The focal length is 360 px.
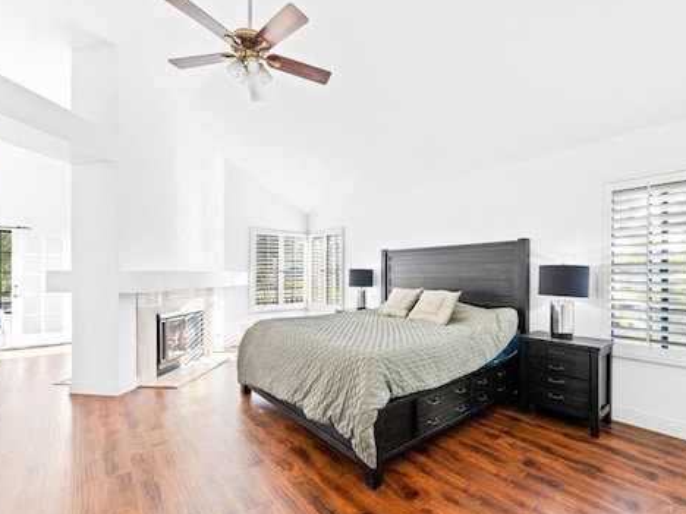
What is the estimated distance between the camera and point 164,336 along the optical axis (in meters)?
4.41

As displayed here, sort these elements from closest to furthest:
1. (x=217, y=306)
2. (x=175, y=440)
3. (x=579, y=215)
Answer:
(x=175, y=440) → (x=579, y=215) → (x=217, y=306)

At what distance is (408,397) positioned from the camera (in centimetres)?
234

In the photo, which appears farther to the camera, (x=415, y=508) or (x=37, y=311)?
(x=37, y=311)

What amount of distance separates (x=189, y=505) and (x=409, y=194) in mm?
4235

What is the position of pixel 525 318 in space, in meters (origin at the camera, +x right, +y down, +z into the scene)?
(1.88, 0.64, 3.58)

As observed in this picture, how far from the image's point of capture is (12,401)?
3.48m

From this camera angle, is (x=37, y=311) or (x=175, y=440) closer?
(x=175, y=440)

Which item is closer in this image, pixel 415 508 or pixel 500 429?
pixel 415 508

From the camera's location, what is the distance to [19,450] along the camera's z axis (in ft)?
8.34

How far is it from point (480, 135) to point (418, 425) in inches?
110

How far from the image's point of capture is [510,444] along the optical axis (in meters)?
2.59

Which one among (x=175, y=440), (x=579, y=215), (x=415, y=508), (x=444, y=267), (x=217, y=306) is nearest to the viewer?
(x=415, y=508)

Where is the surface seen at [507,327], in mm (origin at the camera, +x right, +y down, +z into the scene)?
(1590, 682, 3345)

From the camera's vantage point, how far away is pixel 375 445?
2.08 meters

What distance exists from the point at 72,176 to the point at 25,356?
128 inches

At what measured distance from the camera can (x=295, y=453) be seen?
248cm

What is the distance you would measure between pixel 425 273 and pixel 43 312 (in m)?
6.33

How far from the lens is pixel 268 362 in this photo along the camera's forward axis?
10.3 ft

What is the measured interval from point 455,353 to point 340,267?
3.64 meters

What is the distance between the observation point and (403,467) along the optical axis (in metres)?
2.29

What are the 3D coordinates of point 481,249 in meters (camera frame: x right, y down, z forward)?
(1.59, -0.07, 4.04)

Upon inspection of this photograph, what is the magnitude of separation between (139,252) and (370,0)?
3.36 m
